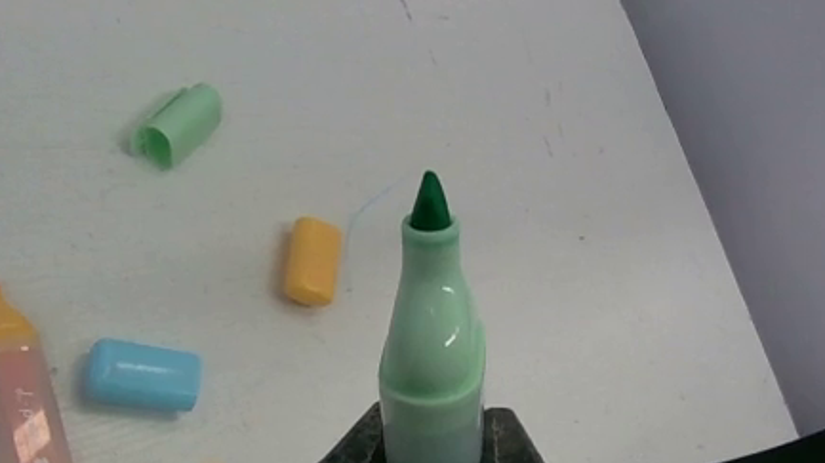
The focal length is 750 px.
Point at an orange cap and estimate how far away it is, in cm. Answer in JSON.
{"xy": [311, 261], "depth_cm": 34.8}
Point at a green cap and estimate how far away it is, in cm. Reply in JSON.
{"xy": [176, 122], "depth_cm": 31.9}
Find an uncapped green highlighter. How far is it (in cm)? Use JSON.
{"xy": [429, 374], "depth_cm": 9.8}
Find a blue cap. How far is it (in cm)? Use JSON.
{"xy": [140, 374], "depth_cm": 28.2}
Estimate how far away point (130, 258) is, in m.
0.310
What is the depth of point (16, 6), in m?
0.308
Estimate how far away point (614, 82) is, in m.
0.613
